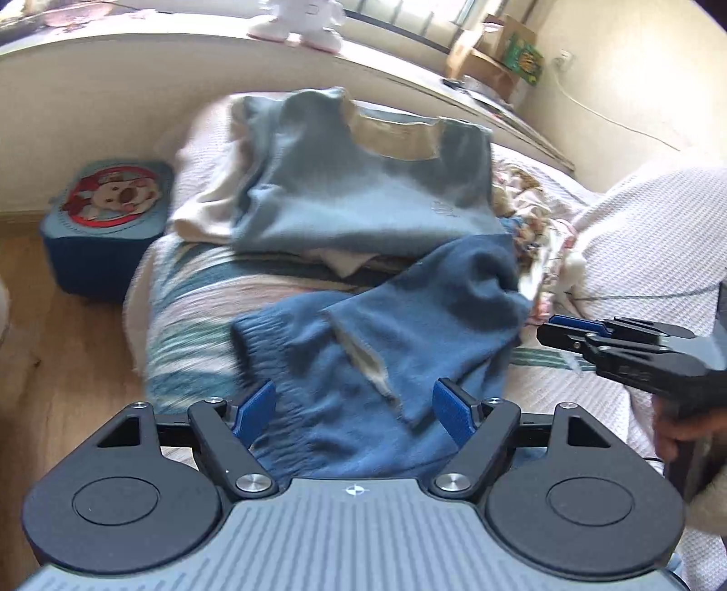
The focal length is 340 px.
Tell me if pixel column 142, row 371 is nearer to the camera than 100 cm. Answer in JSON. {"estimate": true}
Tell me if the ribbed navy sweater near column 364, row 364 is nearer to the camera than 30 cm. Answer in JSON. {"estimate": true}
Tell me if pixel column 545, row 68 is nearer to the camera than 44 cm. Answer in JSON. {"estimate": false}
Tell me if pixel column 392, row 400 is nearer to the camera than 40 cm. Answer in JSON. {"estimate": true}
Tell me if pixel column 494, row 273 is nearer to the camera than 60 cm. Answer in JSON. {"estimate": true}
